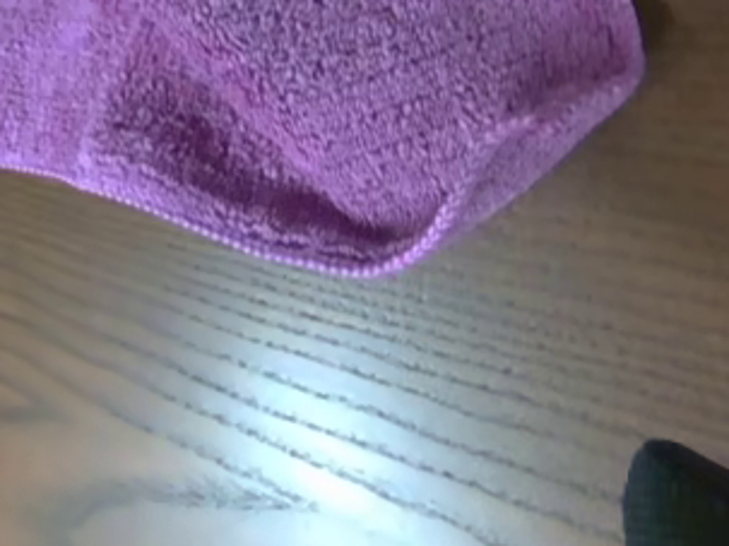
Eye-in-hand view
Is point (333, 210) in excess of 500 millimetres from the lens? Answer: nope
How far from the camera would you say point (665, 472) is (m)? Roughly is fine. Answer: 0.10 metres
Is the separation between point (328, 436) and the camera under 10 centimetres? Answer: nope
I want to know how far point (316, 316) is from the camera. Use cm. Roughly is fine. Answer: 20 centimetres
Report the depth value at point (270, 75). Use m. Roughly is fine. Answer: 0.18 metres
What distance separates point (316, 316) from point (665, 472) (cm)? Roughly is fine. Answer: 11 centimetres
